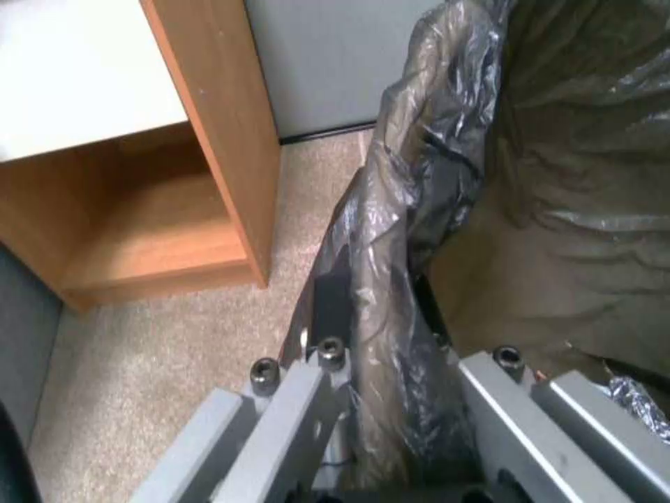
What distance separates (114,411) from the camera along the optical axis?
585 mm

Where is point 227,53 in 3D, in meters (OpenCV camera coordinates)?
(-0.170, -0.241, 0.540)

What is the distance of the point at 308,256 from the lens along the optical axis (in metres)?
0.67

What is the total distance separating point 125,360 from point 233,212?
32.1cm

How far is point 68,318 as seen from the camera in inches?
27.30

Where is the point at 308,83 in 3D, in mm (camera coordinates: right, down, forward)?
(-55, -274, 724)

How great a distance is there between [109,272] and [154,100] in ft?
1.14

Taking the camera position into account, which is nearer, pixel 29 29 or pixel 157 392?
pixel 29 29

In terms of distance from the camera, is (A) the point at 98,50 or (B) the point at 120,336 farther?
(B) the point at 120,336

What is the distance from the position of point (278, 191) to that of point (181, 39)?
0.38 m

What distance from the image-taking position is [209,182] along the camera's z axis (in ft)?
2.40

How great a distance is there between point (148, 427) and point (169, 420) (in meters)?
0.04

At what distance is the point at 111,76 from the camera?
0.41 m

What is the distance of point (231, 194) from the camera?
51.7 cm

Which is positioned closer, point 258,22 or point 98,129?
point 98,129

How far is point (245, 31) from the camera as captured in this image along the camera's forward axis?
0.63m

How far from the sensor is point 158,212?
70.9 cm

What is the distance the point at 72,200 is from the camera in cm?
68.0

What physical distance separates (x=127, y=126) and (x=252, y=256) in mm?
236

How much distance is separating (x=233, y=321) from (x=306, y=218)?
21.5cm

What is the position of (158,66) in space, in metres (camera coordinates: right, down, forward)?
(-0.208, -0.168, 0.402)
